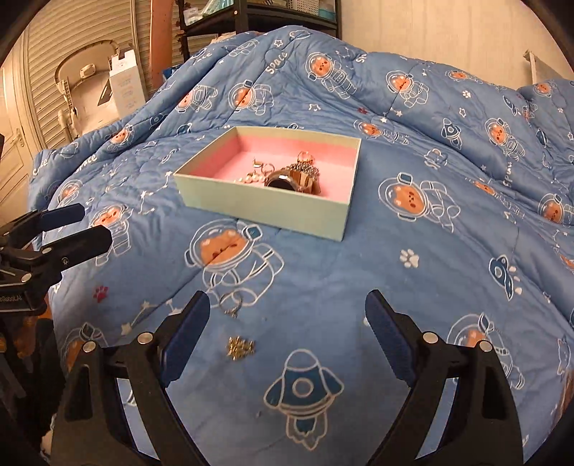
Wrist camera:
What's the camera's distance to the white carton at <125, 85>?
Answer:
The depth is 48.5 cm.
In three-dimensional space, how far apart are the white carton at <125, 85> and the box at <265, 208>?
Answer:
roughly 77.5 cm
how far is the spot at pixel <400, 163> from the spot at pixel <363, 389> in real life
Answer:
Somewhere around 28.8 cm.
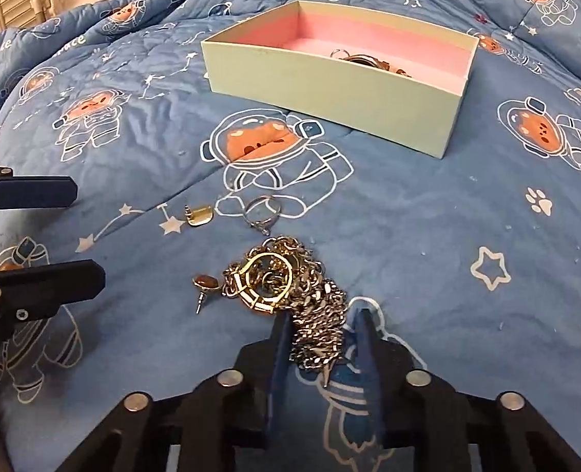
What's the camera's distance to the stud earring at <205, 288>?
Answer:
The depth is 12.7 cm.
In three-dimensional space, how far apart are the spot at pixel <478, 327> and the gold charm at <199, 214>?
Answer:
roughly 14.0 cm
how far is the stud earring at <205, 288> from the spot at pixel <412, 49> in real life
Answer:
Somewhere around 28.8 cm.
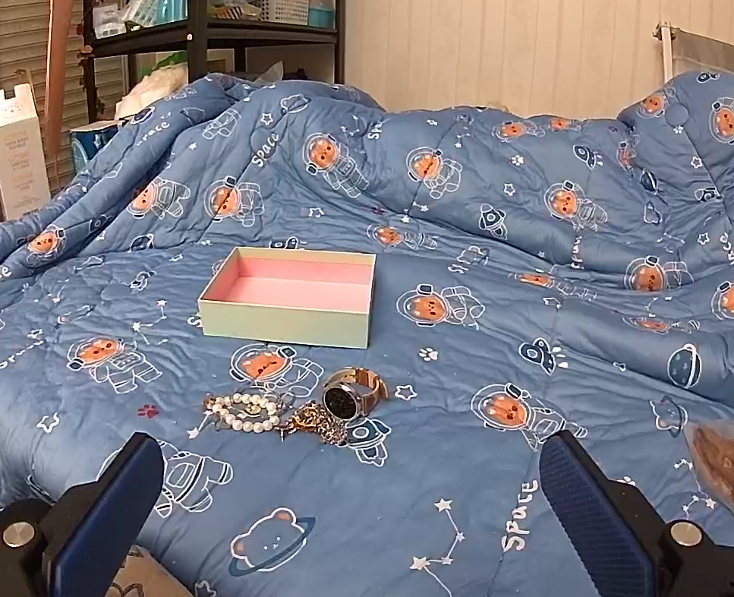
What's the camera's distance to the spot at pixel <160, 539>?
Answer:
The depth is 29.3 cm.
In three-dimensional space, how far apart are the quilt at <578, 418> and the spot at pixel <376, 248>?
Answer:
roughly 43.8 cm
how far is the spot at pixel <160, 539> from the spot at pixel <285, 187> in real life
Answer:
Somewhere around 64.1 cm.
